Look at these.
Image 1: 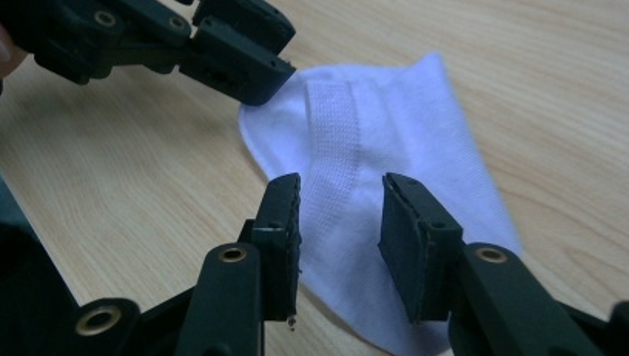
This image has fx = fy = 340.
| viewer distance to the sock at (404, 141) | 129 millimeters. |
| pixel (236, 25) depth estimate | 147 millimeters. |
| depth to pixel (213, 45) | 125 millimeters. |
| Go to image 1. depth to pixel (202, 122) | 159 millimeters. |
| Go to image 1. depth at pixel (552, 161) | 133 millimeters. |
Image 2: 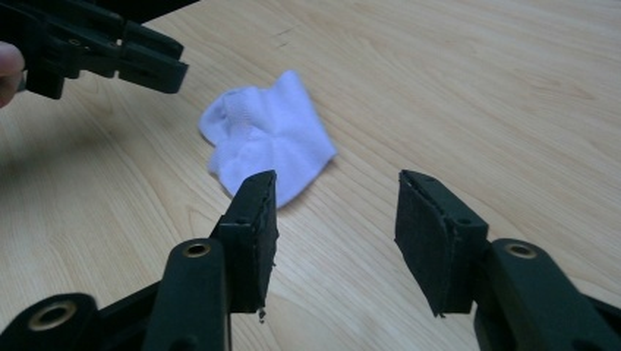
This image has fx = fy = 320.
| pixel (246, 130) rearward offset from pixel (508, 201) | 33 millimeters. |
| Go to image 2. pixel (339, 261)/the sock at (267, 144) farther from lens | The sock at (267, 144). |
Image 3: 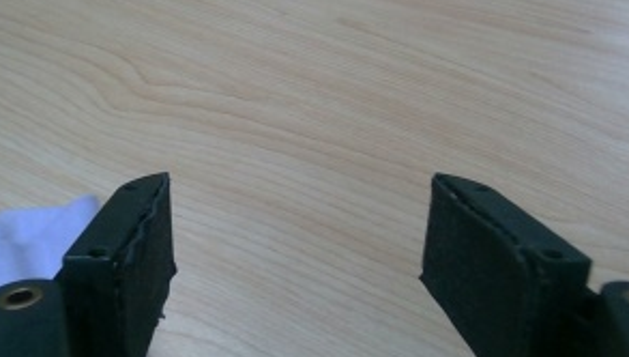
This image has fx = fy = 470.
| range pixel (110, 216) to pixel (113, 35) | 237 millimeters. |
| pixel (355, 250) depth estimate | 194 millimeters. |
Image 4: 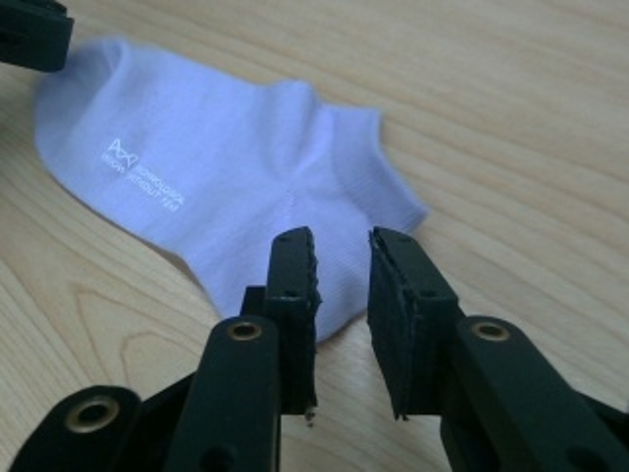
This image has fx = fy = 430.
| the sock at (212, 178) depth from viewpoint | 153 millimeters. |
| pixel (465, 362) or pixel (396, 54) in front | Pixel (465, 362). |
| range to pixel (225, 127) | 169 millimeters. |
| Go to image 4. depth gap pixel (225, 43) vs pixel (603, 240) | 73 millimeters. |
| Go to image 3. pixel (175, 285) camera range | 178 millimeters. |
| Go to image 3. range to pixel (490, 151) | 234 millimeters. |
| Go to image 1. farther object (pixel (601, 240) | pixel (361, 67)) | Pixel (361, 67). |
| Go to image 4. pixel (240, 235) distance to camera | 136 millimeters. |
